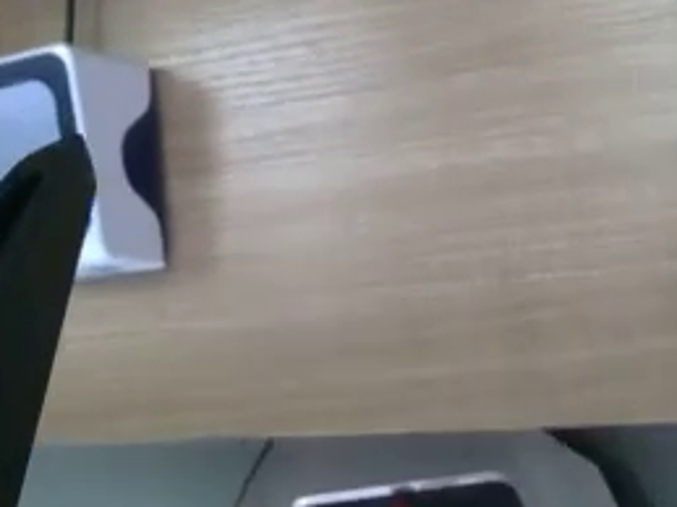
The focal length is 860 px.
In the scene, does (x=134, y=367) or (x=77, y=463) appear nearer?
(x=134, y=367)

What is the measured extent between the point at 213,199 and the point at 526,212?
0.160 metres

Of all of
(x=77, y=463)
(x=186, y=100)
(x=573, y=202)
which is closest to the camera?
(x=573, y=202)

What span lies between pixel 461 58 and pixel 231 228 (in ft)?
0.467

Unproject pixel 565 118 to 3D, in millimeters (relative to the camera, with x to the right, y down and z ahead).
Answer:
(101, -60, 374)

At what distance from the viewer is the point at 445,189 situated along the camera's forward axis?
1.290 ft

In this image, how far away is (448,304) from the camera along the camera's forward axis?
1.287 ft

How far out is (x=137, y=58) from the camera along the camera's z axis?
18.13 inches

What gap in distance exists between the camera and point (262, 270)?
1.403 feet

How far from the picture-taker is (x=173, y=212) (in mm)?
448

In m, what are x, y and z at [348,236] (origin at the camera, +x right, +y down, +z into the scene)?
(0.005, -0.009, 0.411)

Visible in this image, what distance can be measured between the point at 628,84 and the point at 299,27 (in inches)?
6.38

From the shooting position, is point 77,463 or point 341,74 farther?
point 77,463

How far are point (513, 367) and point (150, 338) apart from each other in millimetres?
189

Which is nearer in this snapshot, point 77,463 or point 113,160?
point 113,160

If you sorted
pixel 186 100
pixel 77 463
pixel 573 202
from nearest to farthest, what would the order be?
pixel 573 202, pixel 186 100, pixel 77 463

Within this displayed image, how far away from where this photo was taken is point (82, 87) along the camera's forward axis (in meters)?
0.402

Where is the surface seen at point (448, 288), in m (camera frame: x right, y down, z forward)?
(0.050, 0.016, 0.392)

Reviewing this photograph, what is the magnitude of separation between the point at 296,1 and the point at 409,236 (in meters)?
0.133

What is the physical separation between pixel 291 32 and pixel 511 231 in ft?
0.489

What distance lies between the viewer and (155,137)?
1.478 feet

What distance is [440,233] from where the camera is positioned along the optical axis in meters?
0.394

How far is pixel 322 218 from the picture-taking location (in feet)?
1.365
